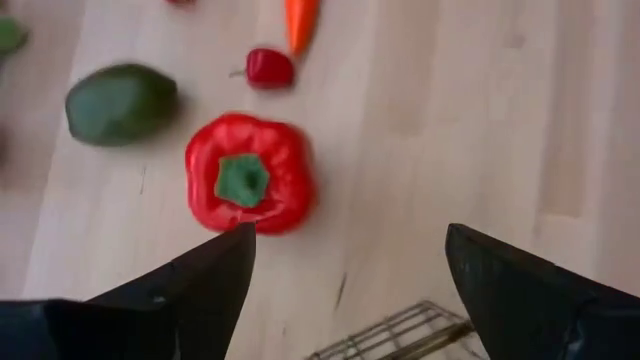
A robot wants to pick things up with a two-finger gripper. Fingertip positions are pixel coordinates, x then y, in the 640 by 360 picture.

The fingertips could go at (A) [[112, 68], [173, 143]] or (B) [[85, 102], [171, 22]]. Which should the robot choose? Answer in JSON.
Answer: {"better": "A", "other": "finger_hits_object"}

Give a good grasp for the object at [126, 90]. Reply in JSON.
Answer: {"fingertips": [[87, 150], [179, 73]]}

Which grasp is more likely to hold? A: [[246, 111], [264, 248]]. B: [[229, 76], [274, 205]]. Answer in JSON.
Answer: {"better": "A", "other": "finger_hits_object"}

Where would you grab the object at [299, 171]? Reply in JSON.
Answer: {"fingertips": [[229, 247], [285, 114]]}

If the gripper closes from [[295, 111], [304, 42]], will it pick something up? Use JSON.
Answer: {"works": false, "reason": "slips"}

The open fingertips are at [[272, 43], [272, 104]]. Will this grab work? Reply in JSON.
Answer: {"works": true}

